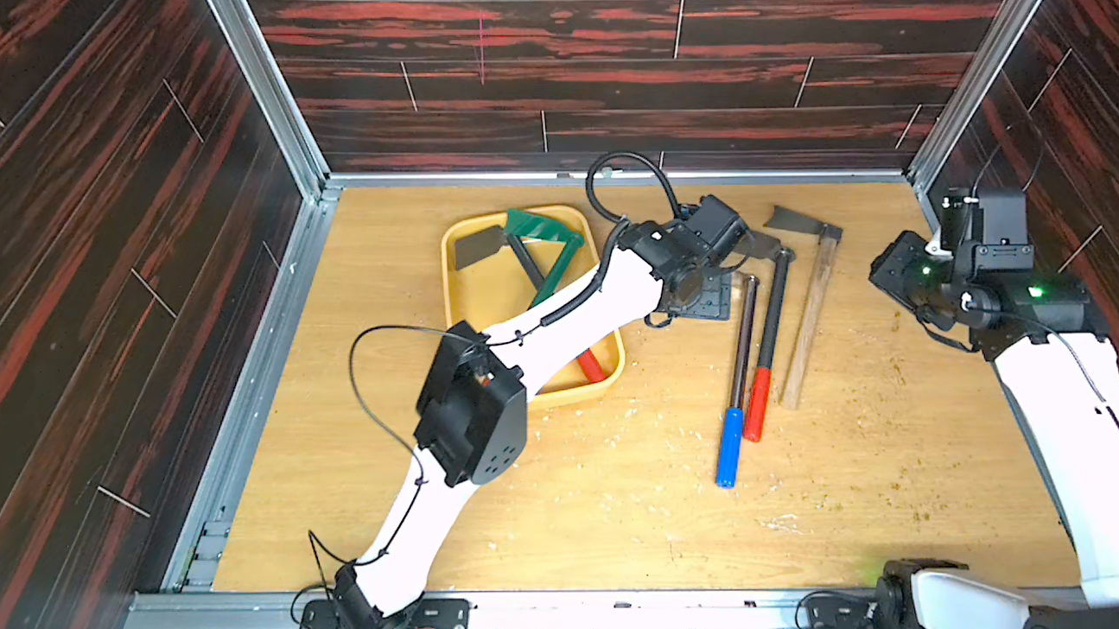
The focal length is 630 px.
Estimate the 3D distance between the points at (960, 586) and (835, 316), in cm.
49.2
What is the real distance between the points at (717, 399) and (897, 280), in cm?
35.3
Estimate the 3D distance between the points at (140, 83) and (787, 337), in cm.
96.9
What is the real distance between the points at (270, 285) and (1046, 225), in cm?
124.7
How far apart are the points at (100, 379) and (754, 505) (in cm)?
81.9
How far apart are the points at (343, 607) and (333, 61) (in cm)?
80.0
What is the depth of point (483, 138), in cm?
117.6
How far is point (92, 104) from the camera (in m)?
0.712
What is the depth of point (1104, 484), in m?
0.421
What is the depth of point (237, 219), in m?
1.009
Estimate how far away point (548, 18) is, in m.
0.980
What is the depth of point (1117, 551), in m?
0.404
